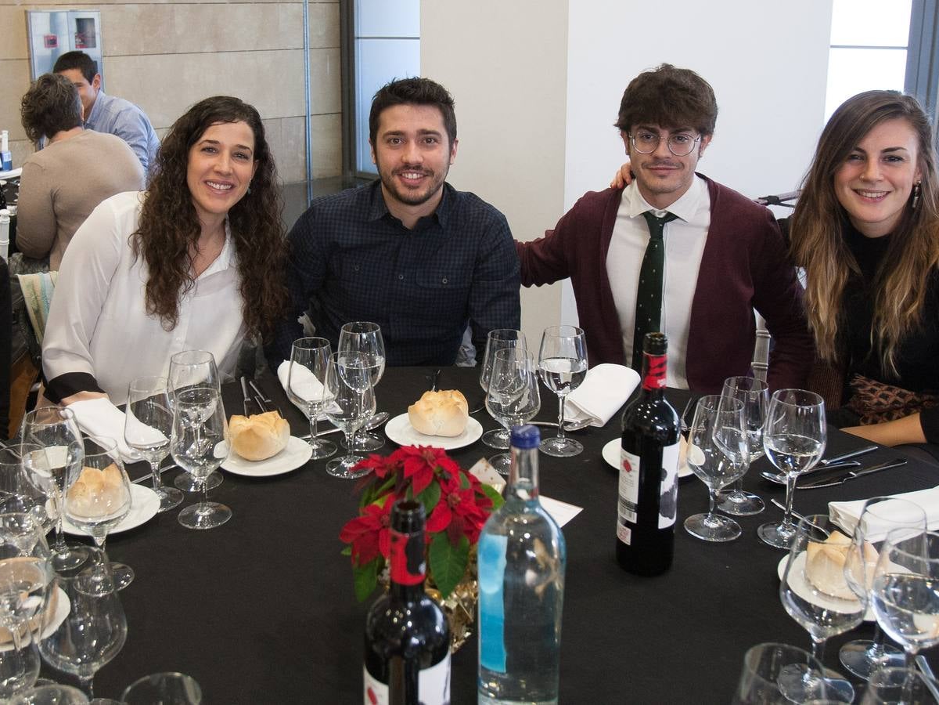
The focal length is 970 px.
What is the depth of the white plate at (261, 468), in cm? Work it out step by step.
Endpoints: (223, 470), (311, 447)
Actual span ≈ 15.4 cm
Span in the image = √((311 - 223)² + (470 - 447)²) = 91 px
Depth = focal length × actual span / span in the image = 970 × 15.4 / 91 = 164.2 cm
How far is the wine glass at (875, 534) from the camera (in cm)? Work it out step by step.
Endpoints: (897, 496), (864, 680)
Actual span ≈ 21.7 cm
Span in the image = √((897 - 864)² + (680 - 496)²) = 187 px
Depth = focal length × actual span / span in the image = 970 × 21.7 / 187 = 112.6 cm
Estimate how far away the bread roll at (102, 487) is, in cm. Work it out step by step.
Endpoints: (66, 497), (130, 497)
Actual span ≈ 8.6 cm
Span in the image = 130 - 66 = 64 px
Depth = focal length × actual span / span in the image = 970 × 8.6 / 64 = 130.3 cm
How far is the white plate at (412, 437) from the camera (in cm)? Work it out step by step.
Endpoints: (383, 429), (482, 434)
Actual span ≈ 17.7 cm
Span in the image = √((482 - 383)² + (434 - 429)²) = 99 px
Depth = focal length × actual span / span in the image = 970 × 17.7 / 99 = 173.4 cm
